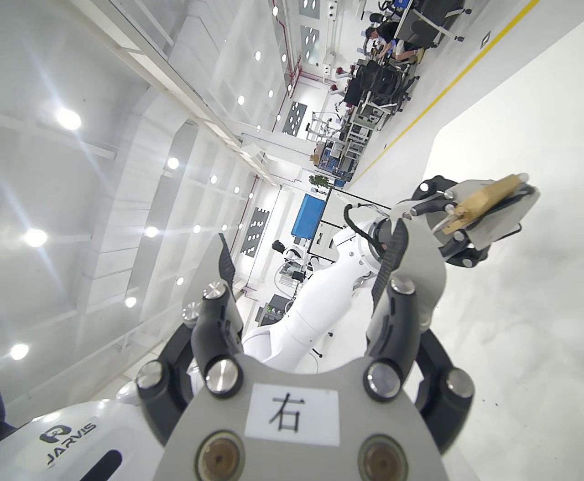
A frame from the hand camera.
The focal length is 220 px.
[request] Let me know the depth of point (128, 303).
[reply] Around 4.6 m
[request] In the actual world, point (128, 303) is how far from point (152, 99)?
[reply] Around 4.2 m
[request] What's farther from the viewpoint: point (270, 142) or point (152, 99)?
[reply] Point (270, 142)
